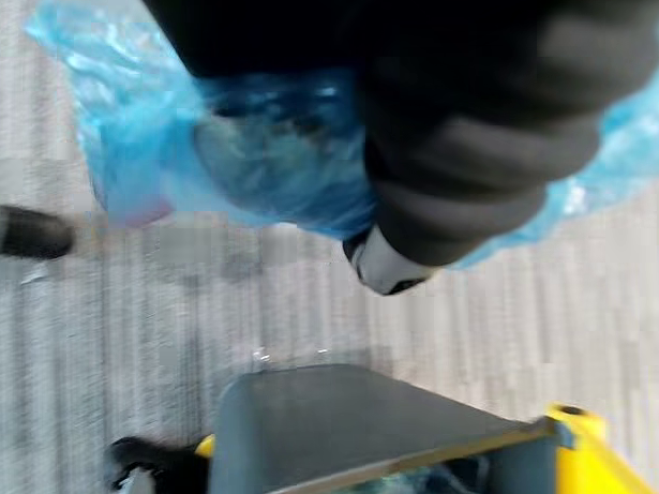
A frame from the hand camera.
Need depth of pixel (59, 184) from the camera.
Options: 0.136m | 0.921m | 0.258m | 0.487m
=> 0.487m
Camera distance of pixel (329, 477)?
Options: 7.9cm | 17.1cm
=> 17.1cm
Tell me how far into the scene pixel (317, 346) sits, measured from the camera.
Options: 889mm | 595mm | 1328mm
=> 595mm
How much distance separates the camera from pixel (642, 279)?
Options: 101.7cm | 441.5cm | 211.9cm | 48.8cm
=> 101.7cm
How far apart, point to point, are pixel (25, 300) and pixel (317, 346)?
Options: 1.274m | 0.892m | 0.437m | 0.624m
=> 0.437m
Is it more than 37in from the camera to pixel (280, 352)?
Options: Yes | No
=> No
